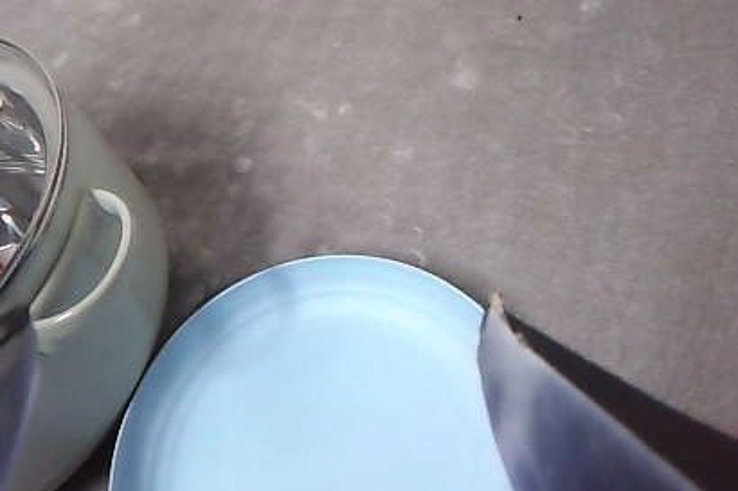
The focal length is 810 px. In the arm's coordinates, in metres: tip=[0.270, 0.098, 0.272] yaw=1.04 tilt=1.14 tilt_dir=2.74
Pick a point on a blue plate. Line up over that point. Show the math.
Blue plate: at (310, 410)
Where the gripper would land: below the image
Error right in the image ≈ -0.043 m
Error up in the image ≈ 0.111 m
Image right, in the arm's axes = (cos(yaw), sin(yaw)) = (cos(1.04), sin(1.04)) = (0.506, 0.862)
Image up, in the arm's axes = (-sin(yaw), cos(yaw)) = (-0.862, 0.506)
Move = error right · image right + error up · image up = -0.043 · (0.506, 0.862) + 0.111 · (-0.862, 0.506) = (-0.117, 0.019) m
New position = tip + move = (0.270, 0.098) + (-0.117, 0.019) = (0.153, 0.117) m
Distance to move = √((-0.117)² + 0.019²) = 0.119 m
Lined up before moving (within 0.02 m)? 0.119 ≥ 0.02, so no
